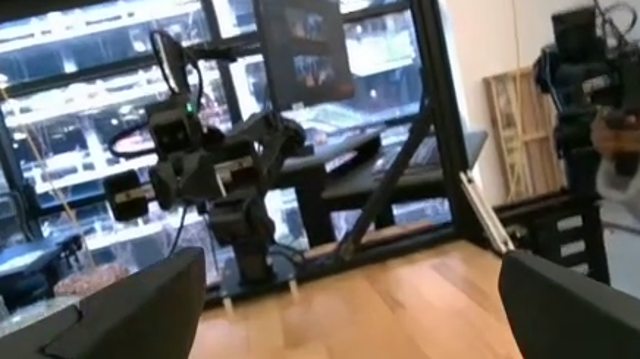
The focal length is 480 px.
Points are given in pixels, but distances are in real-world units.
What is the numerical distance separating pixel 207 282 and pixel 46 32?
288.0 centimetres

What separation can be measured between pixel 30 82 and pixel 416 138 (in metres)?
3.068

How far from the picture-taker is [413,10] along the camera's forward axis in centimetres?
76.7

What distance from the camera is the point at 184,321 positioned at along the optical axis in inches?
3.68

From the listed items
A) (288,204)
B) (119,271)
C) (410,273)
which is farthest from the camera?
(288,204)

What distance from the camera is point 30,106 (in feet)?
9.974

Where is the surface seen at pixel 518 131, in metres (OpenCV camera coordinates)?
(1.344, -0.326, 3.255)

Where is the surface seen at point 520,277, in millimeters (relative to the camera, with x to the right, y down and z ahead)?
(42, 21, 99)

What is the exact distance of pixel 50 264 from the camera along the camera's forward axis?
6.520 ft

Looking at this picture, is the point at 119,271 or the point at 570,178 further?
the point at 570,178

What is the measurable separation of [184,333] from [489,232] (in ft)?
2.341

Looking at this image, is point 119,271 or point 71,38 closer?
point 119,271

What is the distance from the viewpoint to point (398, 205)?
3.361 feet

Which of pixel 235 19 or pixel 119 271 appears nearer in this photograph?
pixel 119 271

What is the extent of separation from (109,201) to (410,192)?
662 mm

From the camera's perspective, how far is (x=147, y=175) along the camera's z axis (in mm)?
583

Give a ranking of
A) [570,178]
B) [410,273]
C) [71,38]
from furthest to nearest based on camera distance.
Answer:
1. [71,38]
2. [570,178]
3. [410,273]

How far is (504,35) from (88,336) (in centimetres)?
339.5

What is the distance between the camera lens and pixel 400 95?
3398 mm

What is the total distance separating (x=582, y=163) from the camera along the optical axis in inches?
32.84

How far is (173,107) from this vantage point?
0.601 m

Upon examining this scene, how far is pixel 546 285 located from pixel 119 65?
337.0 cm

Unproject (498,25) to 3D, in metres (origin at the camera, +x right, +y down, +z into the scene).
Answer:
(1.137, -0.983, 3.072)
